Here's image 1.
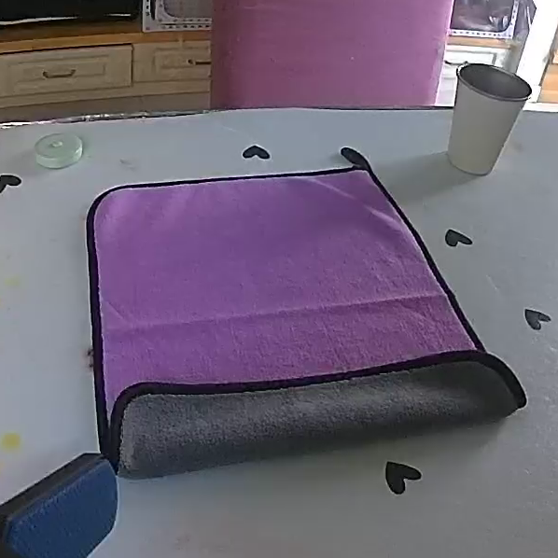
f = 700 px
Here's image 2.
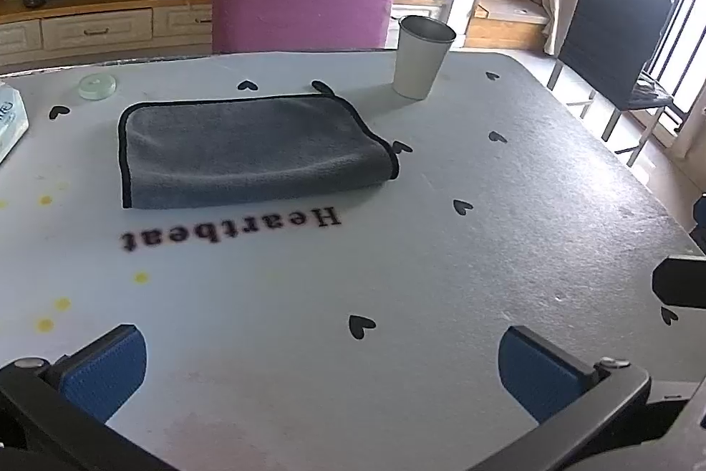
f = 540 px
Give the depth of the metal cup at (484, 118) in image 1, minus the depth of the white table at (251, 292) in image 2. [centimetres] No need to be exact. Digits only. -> 24
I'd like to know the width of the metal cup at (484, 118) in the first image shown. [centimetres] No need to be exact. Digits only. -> 7
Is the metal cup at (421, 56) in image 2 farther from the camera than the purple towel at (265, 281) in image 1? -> yes
